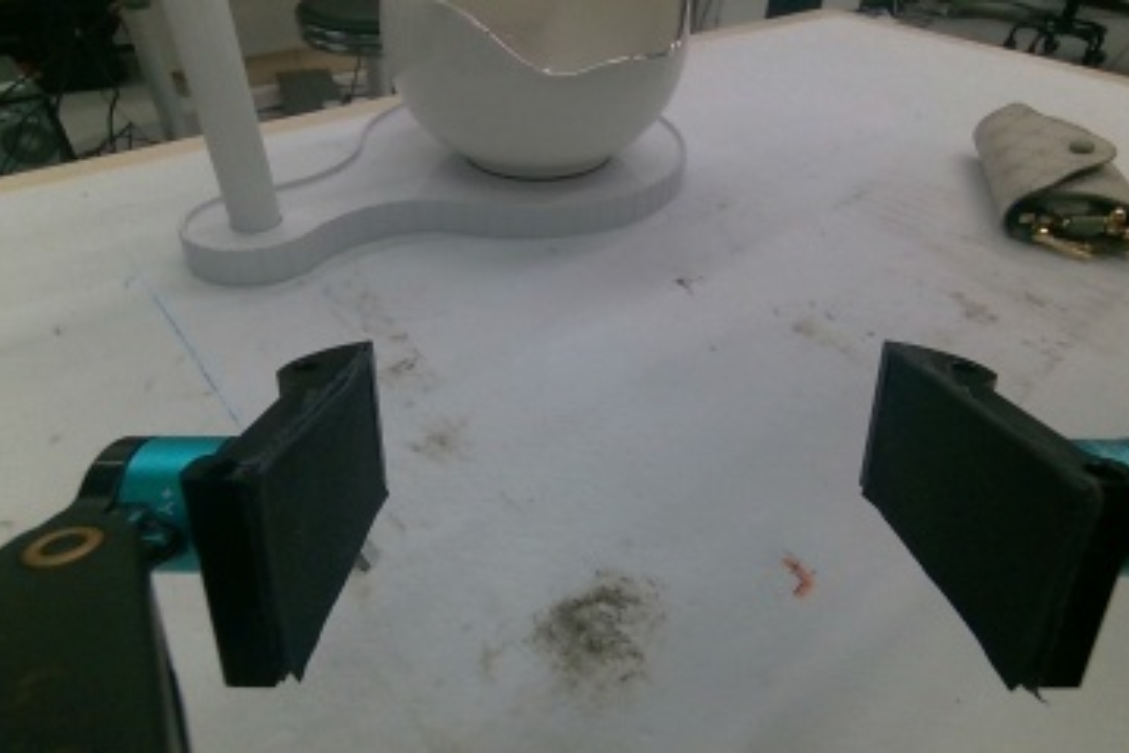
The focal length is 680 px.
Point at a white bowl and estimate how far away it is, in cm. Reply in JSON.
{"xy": [534, 80], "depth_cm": 26.1}
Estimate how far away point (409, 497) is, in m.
0.190
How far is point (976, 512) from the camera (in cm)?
8.0
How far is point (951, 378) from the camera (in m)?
0.086
